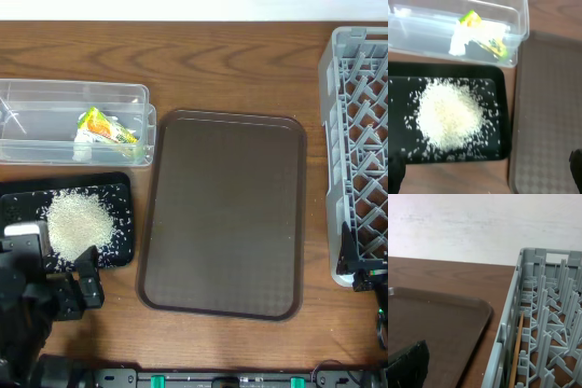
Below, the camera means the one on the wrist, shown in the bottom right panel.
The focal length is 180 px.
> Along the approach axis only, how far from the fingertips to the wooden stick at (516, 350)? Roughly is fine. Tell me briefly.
Approximately 14cm.
